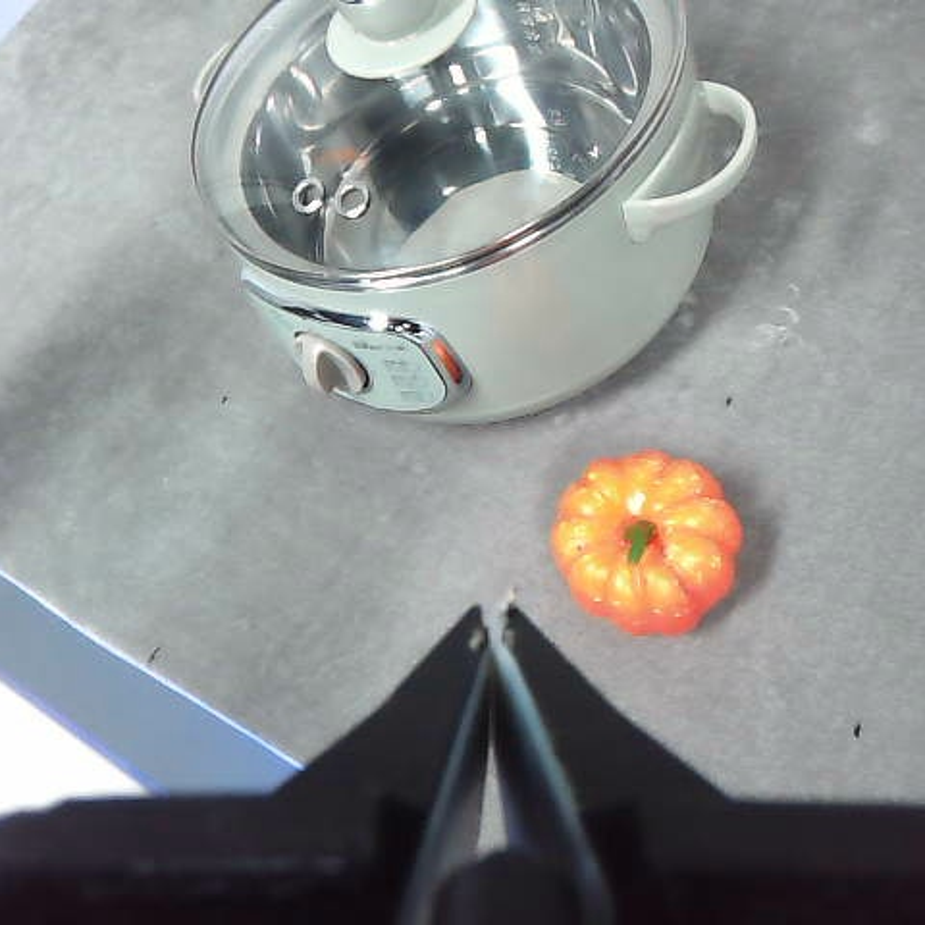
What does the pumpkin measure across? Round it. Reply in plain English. The pumpkin is roughly 8 centimeters across.
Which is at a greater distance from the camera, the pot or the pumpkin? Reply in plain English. In terms of distance to the camera, between the pot and the pumpkin the larger belongs to the pot.
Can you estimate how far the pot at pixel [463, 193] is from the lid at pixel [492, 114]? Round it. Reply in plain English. Taking depth into account, the lid at pixel [492, 114] and the pot at pixel [463, 193] are 5 centimeters apart.
